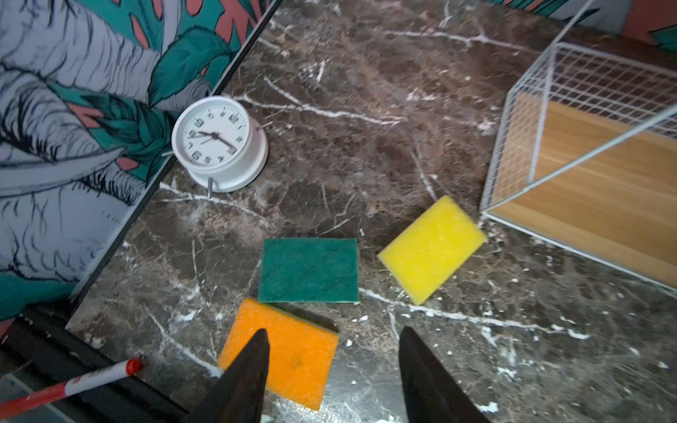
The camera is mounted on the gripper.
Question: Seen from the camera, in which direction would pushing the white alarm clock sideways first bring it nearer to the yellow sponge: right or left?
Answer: right

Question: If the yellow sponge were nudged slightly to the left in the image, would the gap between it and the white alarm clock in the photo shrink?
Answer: yes

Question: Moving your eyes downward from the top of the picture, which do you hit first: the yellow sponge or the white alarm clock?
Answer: the white alarm clock

